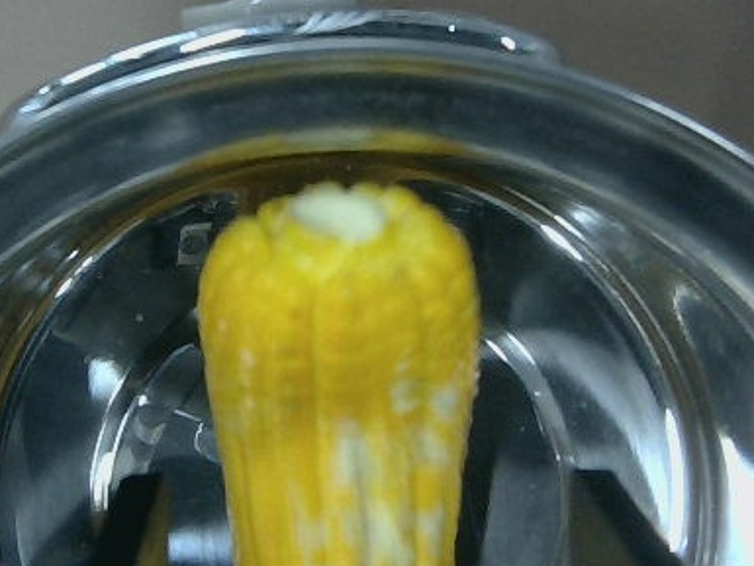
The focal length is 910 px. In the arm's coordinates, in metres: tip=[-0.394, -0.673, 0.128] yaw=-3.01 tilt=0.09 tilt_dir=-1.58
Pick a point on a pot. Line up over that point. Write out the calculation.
Pot: pixel (690, 339)
Spot straight below the gripper: (351, 452)
Error right in the image ≈ 0.080 m
Error up in the image ≈ 0.019 m
Image right, in the arm's axes = (cos(yaw), sin(yaw)) = (cos(-3.01), sin(-3.01)) = (-0.991, -0.131)
Image up, in the arm's axes = (-sin(yaw), cos(yaw)) = (0.131, -0.991)
Move = error right × image right + error up × image up = 0.080 × (-0.991, -0.131) + 0.019 × (0.131, -0.991) = (-0.077, -0.029) m
New position = tip + move = (-0.394, -0.673) + (-0.077, -0.029) = (-0.471, -0.702) m
Length of the move = √((-0.077)² + (-0.029)²) = 0.082 m
Lined up already (within 0.02 m)? 0.082 ≥ 0.02, so no
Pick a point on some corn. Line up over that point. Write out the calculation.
Corn: pixel (337, 310)
Spot straight below the gripper: (351, 452)
Error right in the image ≈ -0.003 m
Error up in the image ≈ 0.032 m
Image right, in the arm's axes = (cos(yaw), sin(yaw)) = (cos(-3.01), sin(-3.01)) = (-0.991, -0.131)
Image up, in the arm's axes = (-sin(yaw), cos(yaw)) = (0.131, -0.991)
Move = error right × image right + error up × image up = -0.003 × (-0.991, -0.131) + 0.032 × (0.131, -0.991) = (0.007, -0.031) m
New position = tip + move = (-0.394, -0.673) + (0.007, -0.031) = (-0.387, -0.704) m
Length of the move = √(0.007² + (-0.031)²) = 0.032 m
Lined up already (within 0.02 m)? 0.032 ≥ 0.02, so no
